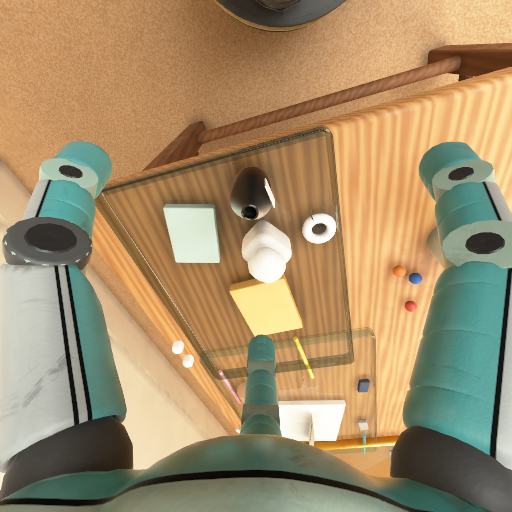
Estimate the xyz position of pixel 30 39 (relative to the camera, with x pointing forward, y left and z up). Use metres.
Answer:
(0.898, 0.753, 0.723)

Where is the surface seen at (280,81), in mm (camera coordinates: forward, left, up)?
(953, -87, 618)

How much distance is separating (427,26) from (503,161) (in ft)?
2.572

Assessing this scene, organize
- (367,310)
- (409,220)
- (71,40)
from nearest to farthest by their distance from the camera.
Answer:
(409,220) < (367,310) < (71,40)

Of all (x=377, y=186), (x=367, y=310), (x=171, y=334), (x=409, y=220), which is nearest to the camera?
(x=377, y=186)

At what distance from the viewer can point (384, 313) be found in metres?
0.581

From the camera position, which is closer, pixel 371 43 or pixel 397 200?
pixel 397 200

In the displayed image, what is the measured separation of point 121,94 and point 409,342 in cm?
122.4

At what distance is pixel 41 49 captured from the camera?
91.4cm

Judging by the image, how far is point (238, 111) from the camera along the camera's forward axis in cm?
101.4

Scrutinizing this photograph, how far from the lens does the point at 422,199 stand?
0.421m

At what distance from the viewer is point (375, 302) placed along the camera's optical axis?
0.562 meters

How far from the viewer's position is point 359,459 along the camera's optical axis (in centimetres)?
111.8

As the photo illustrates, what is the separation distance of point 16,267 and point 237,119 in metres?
1.103

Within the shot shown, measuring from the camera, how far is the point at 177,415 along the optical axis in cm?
208.0

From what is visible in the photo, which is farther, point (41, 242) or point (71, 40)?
point (71, 40)

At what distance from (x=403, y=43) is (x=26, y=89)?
4.369ft

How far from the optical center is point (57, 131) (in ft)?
3.515

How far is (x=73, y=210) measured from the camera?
0.078 meters

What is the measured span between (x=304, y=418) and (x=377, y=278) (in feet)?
1.926

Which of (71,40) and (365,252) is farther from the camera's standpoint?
(71,40)

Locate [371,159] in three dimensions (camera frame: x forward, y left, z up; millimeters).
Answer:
(386, -166, 138)

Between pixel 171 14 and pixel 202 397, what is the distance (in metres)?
2.546
